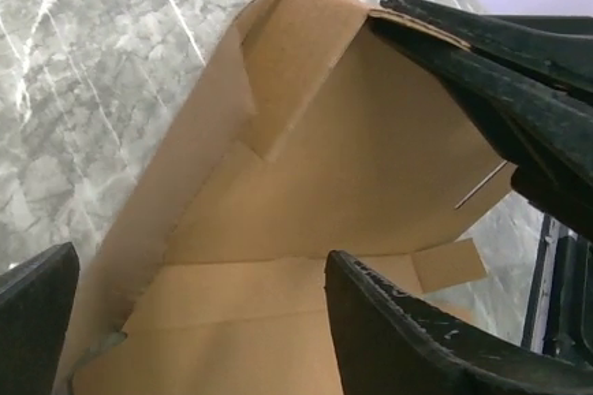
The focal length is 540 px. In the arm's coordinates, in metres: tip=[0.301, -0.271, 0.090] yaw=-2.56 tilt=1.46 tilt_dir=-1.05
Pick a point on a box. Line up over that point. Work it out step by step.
Box: at (310, 145)
Where the gripper would land: (104, 332)
Gap right in the picture: about 0.046 m
Gap up in the picture: about 0.059 m
Picture right, in the arm's axes = (cos(yaw), sin(yaw)) = (cos(-2.56), sin(-2.56)) = (-0.836, -0.549)
Picture up, in the arm's axes = (-sin(yaw), cos(yaw)) = (0.549, -0.836)
Move = gap right * picture right + gap up * picture up = 0.046 * (-0.836, -0.549) + 0.059 * (0.549, -0.836) = (-0.006, -0.075) m
Goal = tip + move = (0.301, -0.271) + (-0.006, -0.075) = (0.295, -0.346) m
Length of the move = sqrt((-0.006)^2 + (-0.075)^2) = 0.075 m
Already lined up (within 0.02 m)? 0.075 >= 0.02, so no
